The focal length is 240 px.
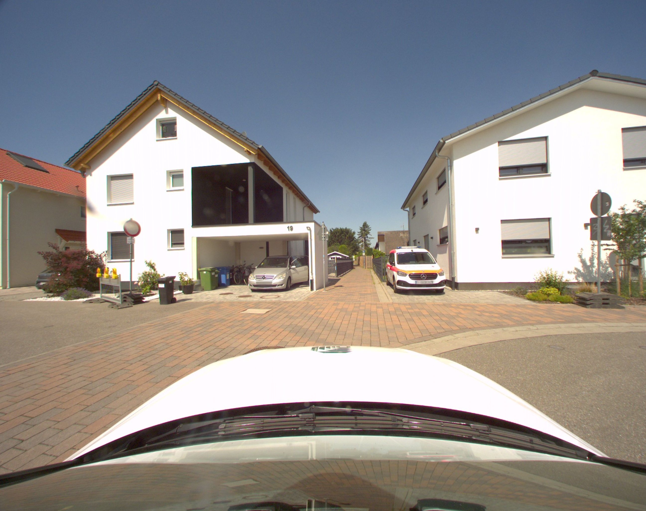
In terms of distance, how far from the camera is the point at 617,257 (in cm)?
740

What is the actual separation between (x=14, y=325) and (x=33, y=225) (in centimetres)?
1296

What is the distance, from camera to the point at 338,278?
56.3ft

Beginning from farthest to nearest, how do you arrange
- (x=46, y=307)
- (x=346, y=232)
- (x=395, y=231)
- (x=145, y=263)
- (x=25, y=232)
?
(x=395, y=231) > (x=346, y=232) > (x=25, y=232) > (x=145, y=263) > (x=46, y=307)

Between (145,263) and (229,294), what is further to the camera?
(145,263)

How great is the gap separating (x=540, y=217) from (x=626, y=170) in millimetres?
3055

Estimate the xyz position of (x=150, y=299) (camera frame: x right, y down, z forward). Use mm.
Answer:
(-6756, 1721, 9241)

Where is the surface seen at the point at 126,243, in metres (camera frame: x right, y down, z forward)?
(-10.19, -0.53, 12.25)

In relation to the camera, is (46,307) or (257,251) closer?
(46,307)

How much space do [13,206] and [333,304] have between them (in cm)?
1918

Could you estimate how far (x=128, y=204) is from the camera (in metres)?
12.1

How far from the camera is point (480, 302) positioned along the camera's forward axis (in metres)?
7.09

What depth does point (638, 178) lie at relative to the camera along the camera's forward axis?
851cm

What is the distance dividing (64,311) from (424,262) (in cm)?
1224

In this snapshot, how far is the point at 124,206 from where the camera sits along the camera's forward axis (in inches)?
476

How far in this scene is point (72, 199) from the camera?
16.2 m

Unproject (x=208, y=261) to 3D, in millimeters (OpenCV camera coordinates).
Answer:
(-6308, 368, 12873)

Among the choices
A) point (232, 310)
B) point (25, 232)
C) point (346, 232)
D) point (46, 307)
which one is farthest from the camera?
point (346, 232)

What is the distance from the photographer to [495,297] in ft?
25.2

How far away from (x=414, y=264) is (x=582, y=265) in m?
6.01

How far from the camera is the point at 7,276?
43.3ft

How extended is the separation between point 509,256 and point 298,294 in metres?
8.20
